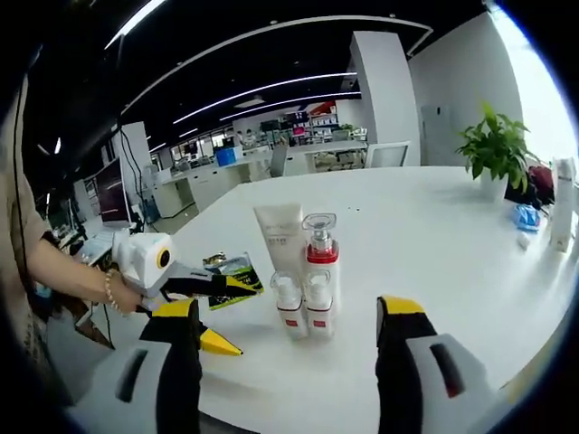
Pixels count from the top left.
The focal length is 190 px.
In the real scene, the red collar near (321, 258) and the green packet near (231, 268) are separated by 11 in, point to point.
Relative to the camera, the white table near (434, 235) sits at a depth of 15 in.
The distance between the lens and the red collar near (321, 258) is 8 in.
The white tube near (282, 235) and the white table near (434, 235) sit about 16 in from each other.
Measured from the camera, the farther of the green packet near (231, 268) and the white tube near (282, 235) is the green packet.
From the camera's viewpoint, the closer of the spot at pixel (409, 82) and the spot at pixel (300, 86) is the spot at pixel (409, 82).
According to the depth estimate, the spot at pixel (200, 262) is 19 in from the camera.
